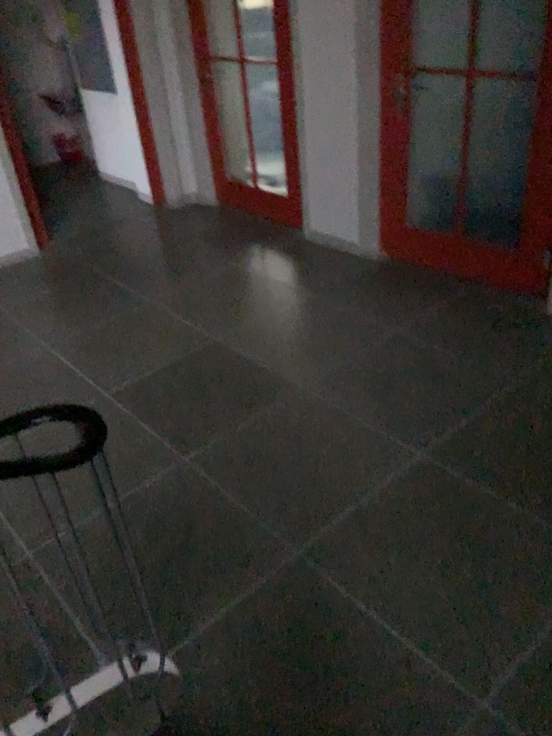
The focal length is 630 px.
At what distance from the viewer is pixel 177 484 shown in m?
2.47

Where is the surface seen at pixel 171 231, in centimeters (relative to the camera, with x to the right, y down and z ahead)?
(-80, -104, 479)

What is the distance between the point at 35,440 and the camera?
2403 mm

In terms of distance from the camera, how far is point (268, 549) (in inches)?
84.9

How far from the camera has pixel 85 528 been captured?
2120 mm

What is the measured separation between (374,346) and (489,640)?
1602mm

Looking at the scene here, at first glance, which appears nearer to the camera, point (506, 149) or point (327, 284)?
point (506, 149)

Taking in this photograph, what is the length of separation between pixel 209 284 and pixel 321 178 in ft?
3.39

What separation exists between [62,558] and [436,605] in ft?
3.87

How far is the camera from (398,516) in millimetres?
2225

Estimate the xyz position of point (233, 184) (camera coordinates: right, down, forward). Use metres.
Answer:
(-0.34, -1.45, 4.95)

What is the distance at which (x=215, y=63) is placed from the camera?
4.63 metres

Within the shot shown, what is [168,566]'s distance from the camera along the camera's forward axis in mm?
2153

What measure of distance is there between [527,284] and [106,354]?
2.27m

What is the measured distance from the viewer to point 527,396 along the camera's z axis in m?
2.70

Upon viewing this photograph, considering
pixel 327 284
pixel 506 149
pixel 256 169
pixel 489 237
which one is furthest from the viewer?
pixel 256 169

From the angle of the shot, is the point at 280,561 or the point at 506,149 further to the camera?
the point at 506,149

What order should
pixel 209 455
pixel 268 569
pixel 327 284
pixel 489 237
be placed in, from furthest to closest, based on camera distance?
pixel 327 284, pixel 489 237, pixel 209 455, pixel 268 569

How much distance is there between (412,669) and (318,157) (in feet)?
10.4

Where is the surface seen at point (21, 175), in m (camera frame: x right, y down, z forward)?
(-1.85, -1.40, 4.57)

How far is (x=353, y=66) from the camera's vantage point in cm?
351

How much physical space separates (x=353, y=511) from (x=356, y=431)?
443 millimetres

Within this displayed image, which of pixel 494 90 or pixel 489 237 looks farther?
pixel 489 237
